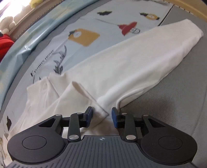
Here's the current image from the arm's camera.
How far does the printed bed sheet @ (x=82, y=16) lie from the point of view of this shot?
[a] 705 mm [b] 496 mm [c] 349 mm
[c]
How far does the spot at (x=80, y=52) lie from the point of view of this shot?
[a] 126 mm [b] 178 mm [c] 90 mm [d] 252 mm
[d]
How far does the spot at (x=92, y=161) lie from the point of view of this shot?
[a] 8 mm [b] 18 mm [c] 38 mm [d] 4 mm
[c]
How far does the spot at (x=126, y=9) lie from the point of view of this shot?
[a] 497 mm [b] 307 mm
[b]
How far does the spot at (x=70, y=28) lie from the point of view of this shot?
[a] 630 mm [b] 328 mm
[b]
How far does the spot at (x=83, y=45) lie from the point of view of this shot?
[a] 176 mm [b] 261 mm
[b]
